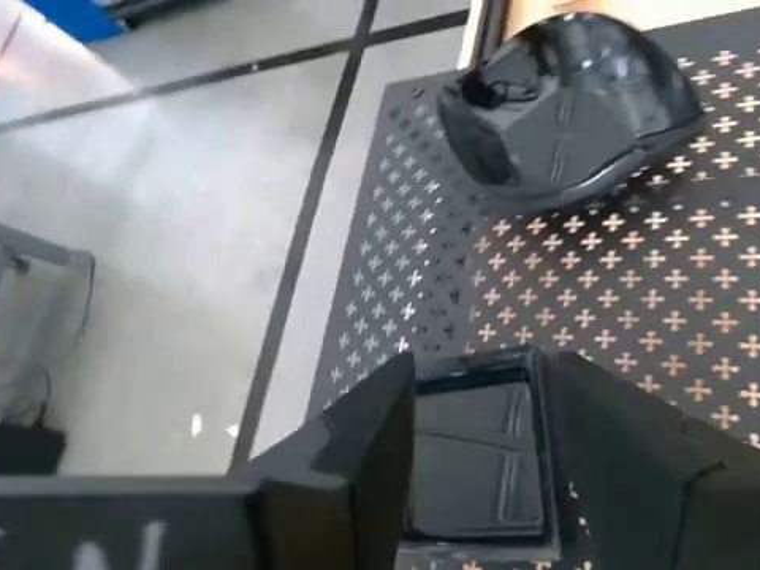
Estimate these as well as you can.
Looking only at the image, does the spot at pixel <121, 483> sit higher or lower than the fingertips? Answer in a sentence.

In the image, the spot at pixel <121, 483> appears lower than the fingertips.

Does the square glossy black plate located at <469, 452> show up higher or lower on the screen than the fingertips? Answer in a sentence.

The square glossy black plate located at <469, 452> is lower in the picture.

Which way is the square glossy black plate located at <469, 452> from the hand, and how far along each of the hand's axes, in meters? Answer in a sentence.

The gripper-frame move from the fingertips to the square glossy black plate located at <469, 452> is 0.000 meters to the left, 0.058 meters down and 0.052 meters forward.

